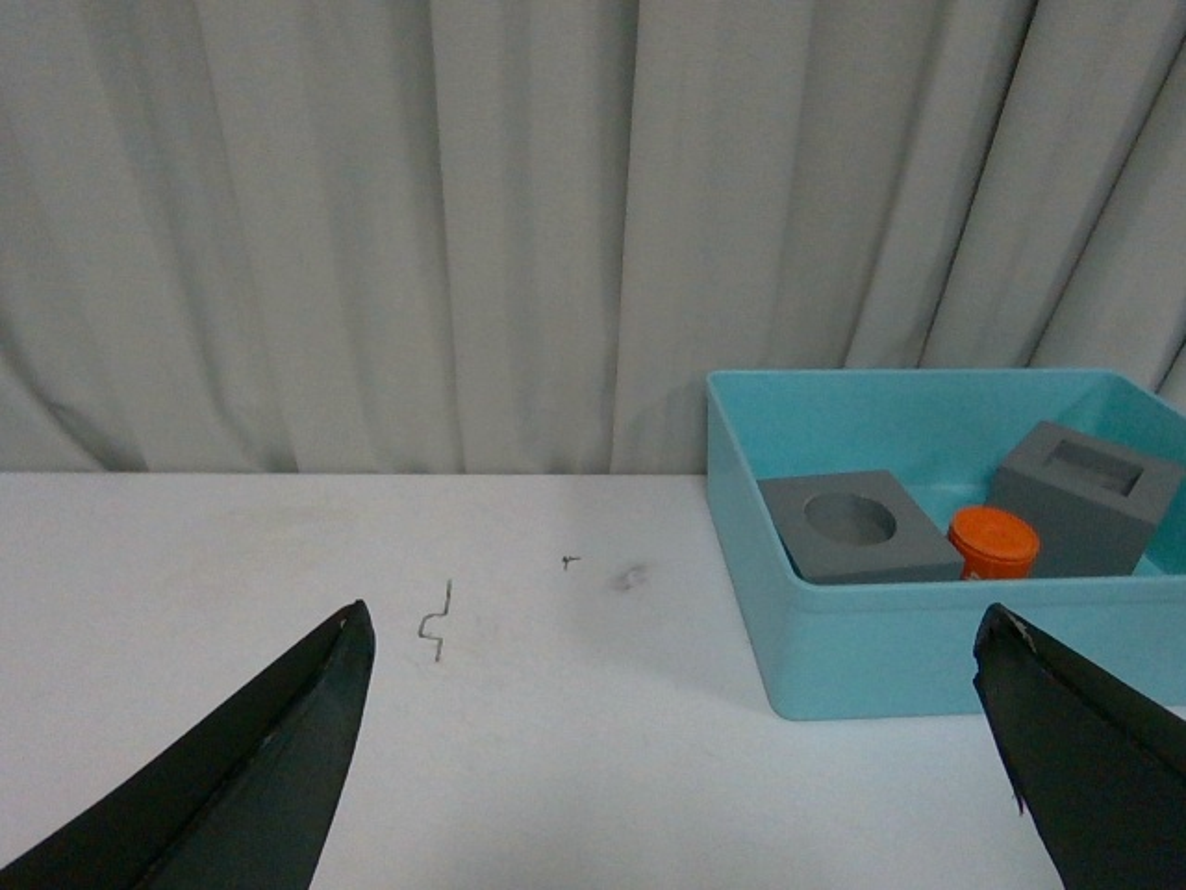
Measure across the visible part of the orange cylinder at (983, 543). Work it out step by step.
True size ≈ 4.5 cm
Edges: (951, 543), (1038, 543)
Apparent size = 1038 - 951 = 87 px
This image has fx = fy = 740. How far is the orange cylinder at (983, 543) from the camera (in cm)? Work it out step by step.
Distance = focal length · true size / apparent size = 740 · 4.5 / 87 = 38.3 cm
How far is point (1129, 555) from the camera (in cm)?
43.1
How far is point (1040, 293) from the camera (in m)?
0.517
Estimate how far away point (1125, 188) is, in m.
0.478
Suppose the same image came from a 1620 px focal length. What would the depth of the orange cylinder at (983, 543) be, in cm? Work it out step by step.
Distance = focal length · true size / apparent size = 1620 · 4.5 / 87 = 83.8 cm
